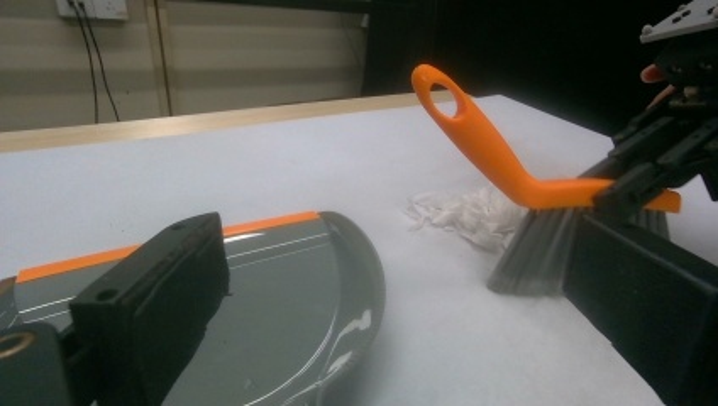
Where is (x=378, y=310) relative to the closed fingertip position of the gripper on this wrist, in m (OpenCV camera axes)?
(0.001, 0.054, 0.097)

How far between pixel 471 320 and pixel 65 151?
35.0 centimetres

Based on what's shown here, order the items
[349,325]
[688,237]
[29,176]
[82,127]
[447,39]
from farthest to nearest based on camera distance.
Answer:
1. [447,39]
2. [82,127]
3. [688,237]
4. [29,176]
5. [349,325]

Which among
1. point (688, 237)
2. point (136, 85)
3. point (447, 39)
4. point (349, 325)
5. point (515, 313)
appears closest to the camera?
point (349, 325)

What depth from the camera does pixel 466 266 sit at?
0.26m

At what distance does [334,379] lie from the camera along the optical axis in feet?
0.58

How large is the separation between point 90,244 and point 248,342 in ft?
0.41

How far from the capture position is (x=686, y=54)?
22.8 centimetres

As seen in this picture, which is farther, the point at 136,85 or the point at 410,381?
the point at 136,85

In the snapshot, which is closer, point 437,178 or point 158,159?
point 158,159

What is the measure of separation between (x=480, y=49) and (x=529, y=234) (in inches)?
49.91

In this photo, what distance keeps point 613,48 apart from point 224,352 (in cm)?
122.6

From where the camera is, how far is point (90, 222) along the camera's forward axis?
0.24m

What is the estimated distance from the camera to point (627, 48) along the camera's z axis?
975 millimetres

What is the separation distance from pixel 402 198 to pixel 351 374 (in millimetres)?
175

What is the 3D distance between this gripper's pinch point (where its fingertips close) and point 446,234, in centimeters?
18.7

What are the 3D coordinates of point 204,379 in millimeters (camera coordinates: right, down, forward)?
(-70, 80, 165)

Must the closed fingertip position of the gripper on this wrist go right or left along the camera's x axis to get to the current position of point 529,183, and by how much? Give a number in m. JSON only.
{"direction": "right", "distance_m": 0.096}

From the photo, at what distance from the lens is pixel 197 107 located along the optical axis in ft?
4.68

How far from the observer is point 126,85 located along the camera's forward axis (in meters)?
1.23

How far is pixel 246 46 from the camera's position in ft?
4.69

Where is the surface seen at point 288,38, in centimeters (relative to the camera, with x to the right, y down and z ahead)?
(-29.3, -68.5, 151.5)

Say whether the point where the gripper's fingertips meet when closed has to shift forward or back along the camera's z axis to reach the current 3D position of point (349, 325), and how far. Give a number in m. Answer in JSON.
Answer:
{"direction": "forward", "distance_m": 0.090}

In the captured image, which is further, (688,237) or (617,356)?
(688,237)

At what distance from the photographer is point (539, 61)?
1.17m

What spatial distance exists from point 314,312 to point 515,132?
1.436 ft

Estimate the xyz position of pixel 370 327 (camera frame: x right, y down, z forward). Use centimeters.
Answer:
(0.6, 6.9, 20.4)
